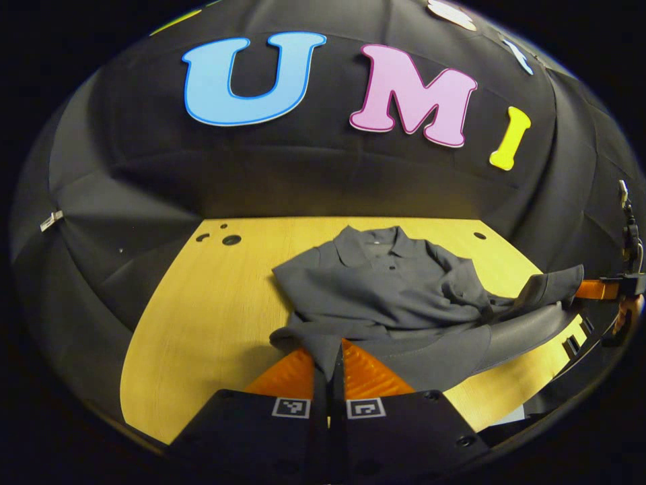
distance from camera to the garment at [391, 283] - 35.5 centimetres
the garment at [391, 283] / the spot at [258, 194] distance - 44.7 centimetres
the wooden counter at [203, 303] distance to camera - 35.8 centimetres
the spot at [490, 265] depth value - 49.8 centimetres
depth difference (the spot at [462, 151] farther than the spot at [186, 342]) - 22.7 centimetres
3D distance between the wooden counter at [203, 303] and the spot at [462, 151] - 80.7 centimetres
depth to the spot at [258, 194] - 58.2 centimetres
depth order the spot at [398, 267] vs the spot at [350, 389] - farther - the spot at [398, 267]
